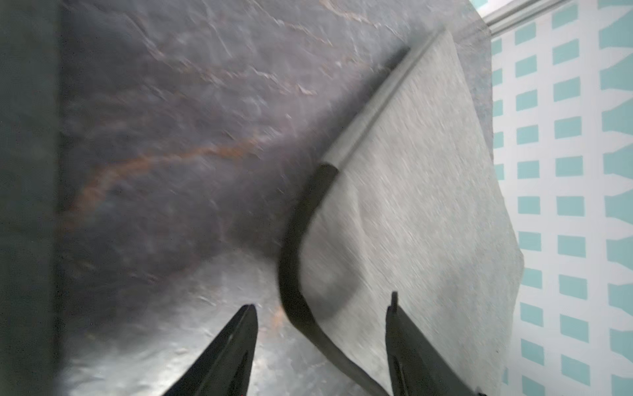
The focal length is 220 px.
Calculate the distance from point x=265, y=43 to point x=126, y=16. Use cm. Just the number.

6.8

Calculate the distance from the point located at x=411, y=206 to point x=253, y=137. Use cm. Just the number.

11.9

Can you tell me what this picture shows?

A close view of a flat grey object with a dark strip along part of its edge, resting on a dark marbled surface beside a white and teal lattice-like area, with two dark gripper tips at the bottom.

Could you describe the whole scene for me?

A dark grey surface with white and rusty orange veins fills much of the view, and a flat grey piece with a partly black edge lies on it. On the right is something white with rows of teal openings or patches. Two black pointed tips reach in from the bottom, and a blurry dark band runs down the left side.

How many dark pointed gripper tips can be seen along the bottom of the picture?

Two

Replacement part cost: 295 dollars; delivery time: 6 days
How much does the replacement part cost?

The replacement part costs 295 dollars.

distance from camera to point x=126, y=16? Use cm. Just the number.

10.0

